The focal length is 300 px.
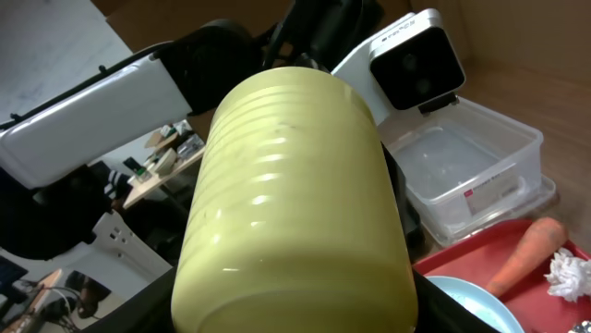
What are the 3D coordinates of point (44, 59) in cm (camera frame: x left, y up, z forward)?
(252.7, 107.7, 302.5)

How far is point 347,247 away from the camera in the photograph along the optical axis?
0.205 feet

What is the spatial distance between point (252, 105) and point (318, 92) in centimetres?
2.2

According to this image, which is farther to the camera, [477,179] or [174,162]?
[174,162]

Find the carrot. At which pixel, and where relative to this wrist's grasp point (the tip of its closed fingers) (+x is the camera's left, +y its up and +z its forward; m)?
(526, 253), offset (-0.293, -0.076, 0.276)

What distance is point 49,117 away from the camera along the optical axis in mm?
247

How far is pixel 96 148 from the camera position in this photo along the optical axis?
0.26 meters

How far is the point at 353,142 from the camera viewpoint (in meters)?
0.09

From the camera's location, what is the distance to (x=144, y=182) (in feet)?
8.61

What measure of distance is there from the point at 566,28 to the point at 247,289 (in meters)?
0.72

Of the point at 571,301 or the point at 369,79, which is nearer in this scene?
the point at 369,79

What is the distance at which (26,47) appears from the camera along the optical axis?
9.724 ft

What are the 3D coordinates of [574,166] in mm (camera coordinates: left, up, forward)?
(-432, -2, 454)

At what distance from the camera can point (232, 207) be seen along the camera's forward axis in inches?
2.78

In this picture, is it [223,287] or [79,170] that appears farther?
[79,170]

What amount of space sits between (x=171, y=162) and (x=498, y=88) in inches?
95.59

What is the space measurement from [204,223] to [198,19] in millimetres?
736

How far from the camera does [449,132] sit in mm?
657
